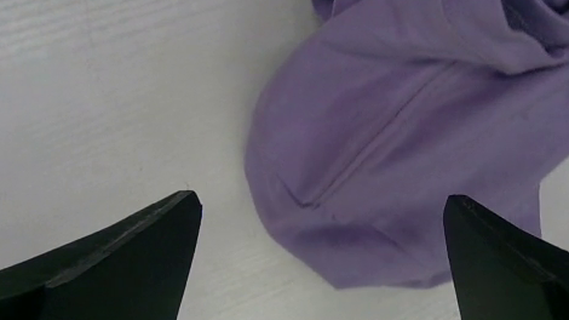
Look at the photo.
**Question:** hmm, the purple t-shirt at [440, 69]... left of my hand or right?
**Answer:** Right.

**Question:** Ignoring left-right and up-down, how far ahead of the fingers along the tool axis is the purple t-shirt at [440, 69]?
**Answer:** Approx. 9.6 centimeters.

